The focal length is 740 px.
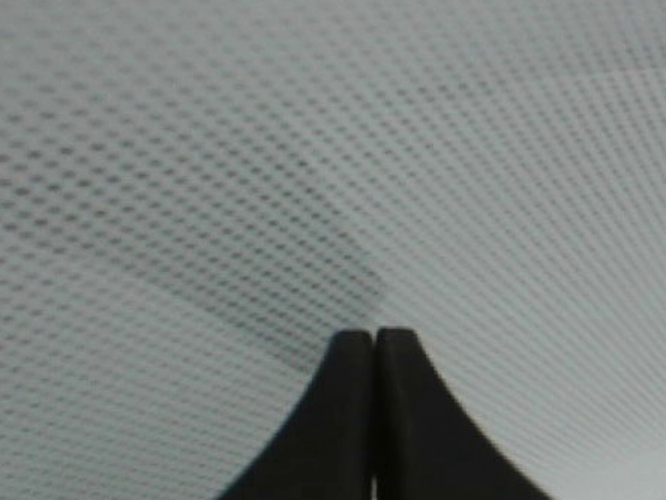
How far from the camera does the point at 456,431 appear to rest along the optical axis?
8.7 cm

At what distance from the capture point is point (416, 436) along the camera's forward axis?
8.6 cm

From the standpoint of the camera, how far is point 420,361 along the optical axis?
0.346 feet

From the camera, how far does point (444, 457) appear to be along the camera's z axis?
8.2cm
